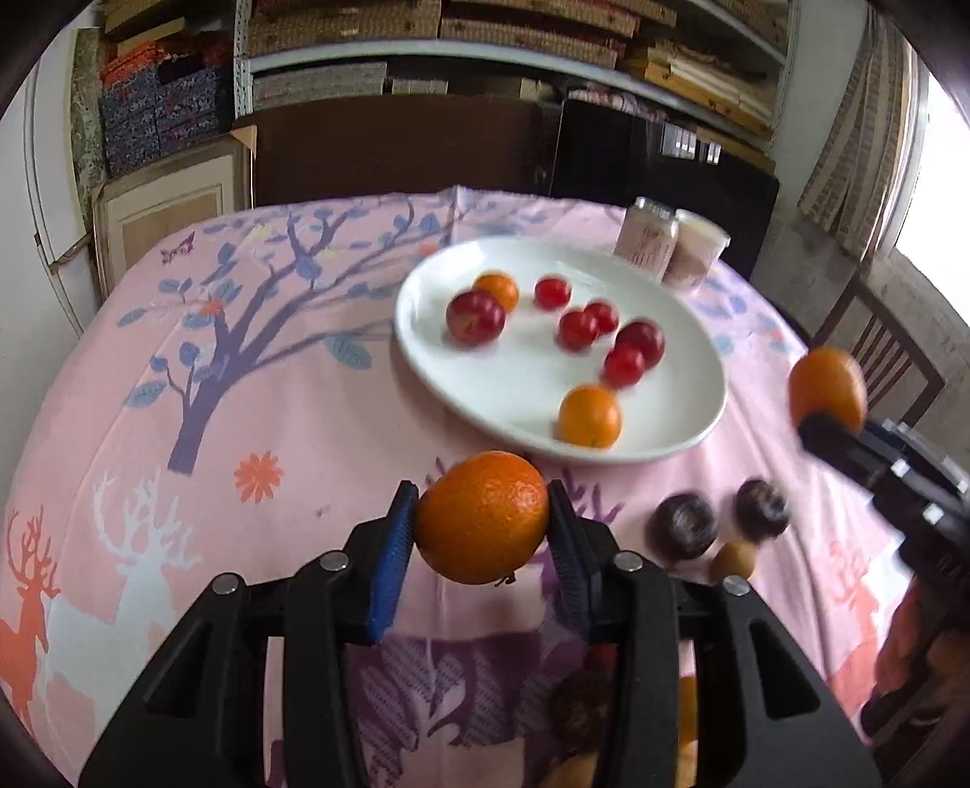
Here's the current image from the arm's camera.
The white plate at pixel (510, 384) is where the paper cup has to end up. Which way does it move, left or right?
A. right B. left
B

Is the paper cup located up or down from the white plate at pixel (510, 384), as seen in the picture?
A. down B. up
B

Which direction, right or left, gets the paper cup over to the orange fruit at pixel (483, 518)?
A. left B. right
A

